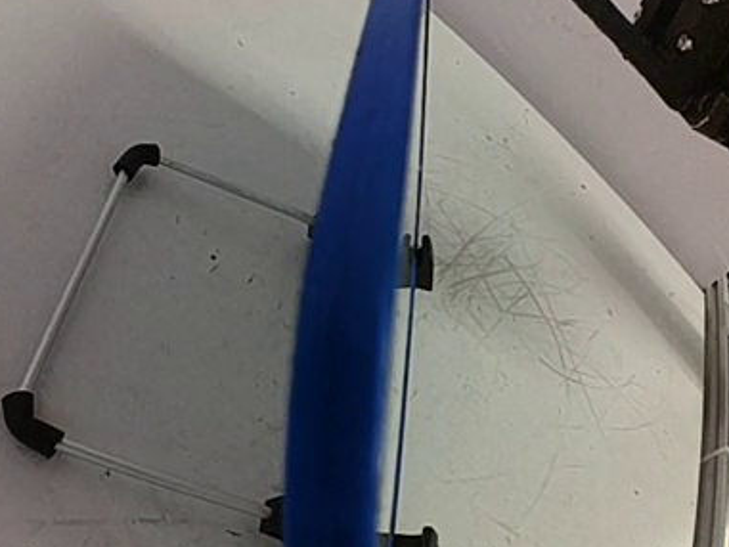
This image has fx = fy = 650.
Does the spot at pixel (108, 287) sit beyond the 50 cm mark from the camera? Nope.
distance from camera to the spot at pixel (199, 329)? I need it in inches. Roughly 11 in.
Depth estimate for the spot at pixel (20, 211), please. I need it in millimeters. Roughly 248 mm.
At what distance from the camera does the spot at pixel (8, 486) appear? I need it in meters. Roughly 0.18 m.
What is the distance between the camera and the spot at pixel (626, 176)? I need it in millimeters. Roughly 698 mm.
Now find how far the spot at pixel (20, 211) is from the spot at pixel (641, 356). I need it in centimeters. Roughly 45 cm.
